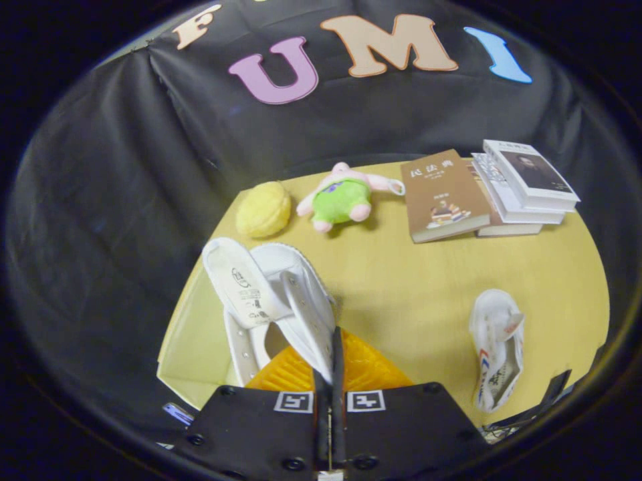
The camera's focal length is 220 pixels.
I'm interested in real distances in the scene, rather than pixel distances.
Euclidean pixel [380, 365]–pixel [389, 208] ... 475 mm.
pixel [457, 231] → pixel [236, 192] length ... 969 mm.
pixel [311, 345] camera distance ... 100 mm.
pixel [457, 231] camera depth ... 366 mm.
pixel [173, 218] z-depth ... 751 mm.
